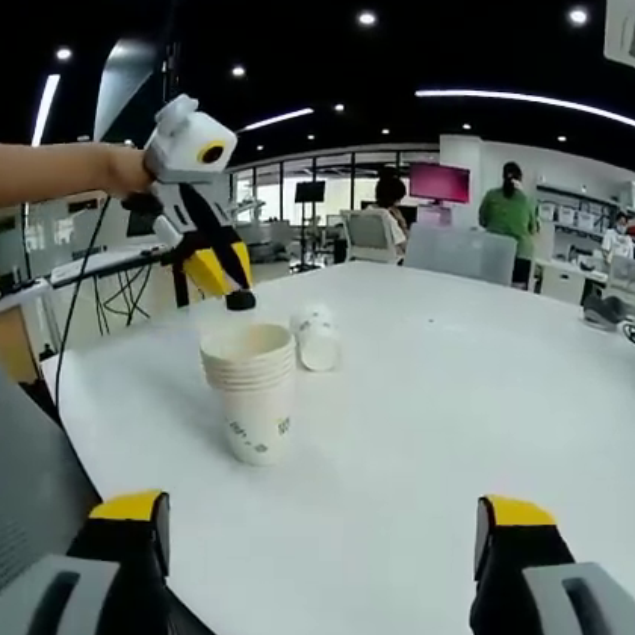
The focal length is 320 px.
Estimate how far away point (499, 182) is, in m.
3.867
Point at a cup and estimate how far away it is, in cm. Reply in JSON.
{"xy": [250, 360], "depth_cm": 21.1}
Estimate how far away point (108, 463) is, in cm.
24.3
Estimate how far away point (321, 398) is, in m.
0.366
